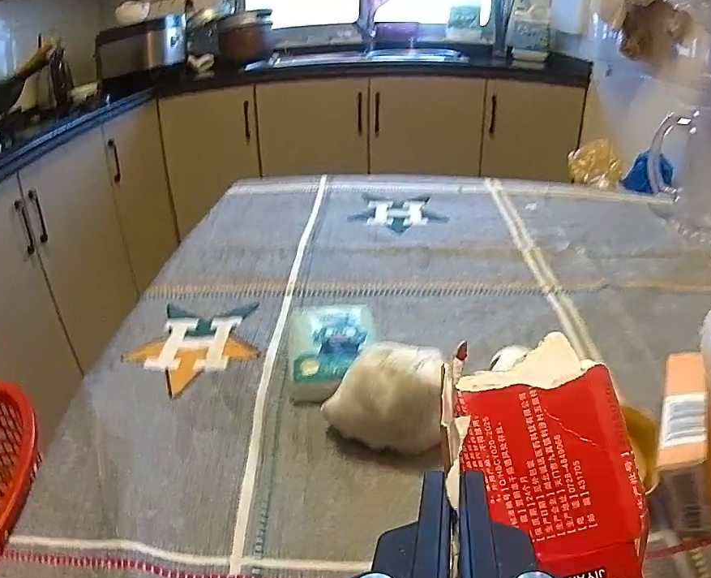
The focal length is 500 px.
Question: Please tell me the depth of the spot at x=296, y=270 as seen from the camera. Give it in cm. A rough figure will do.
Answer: 43

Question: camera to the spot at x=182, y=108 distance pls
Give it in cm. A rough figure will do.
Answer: 156

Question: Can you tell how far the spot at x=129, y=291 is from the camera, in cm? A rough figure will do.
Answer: 145

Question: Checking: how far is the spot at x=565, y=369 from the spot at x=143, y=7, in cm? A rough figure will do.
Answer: 188

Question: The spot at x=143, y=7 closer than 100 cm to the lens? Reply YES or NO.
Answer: NO

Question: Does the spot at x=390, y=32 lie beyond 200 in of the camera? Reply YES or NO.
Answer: NO

